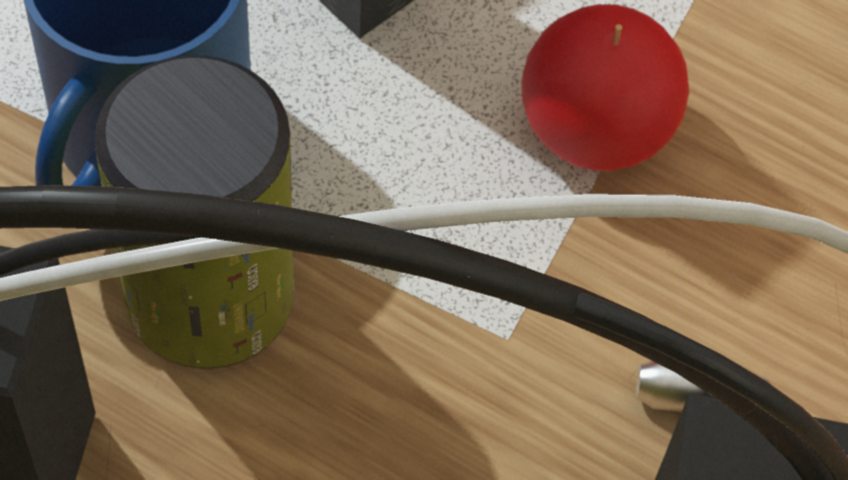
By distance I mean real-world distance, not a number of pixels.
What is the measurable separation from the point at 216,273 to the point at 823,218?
0.264 metres

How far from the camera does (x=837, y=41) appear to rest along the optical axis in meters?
0.829

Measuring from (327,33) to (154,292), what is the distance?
178 millimetres

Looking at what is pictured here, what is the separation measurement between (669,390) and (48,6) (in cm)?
28.1

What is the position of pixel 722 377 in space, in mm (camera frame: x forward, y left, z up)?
(459, -72, -33)

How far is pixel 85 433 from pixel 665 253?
241mm

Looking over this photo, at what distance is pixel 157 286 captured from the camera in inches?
26.82

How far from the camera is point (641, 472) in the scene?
2.378 feet

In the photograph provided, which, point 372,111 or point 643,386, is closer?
point 643,386

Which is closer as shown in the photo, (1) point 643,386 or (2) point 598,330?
(2) point 598,330

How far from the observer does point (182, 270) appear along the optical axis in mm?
665

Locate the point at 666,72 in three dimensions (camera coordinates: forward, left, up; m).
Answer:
(0.748, -0.095, 0.065)

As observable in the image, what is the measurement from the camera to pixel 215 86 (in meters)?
0.656

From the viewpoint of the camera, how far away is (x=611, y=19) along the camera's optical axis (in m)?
0.753

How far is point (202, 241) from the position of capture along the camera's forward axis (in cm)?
42.7

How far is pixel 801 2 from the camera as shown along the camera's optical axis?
83.9 centimetres

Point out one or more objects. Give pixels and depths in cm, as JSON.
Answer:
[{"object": "can", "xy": [212, 153], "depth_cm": 64.2}]

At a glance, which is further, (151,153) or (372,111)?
(372,111)
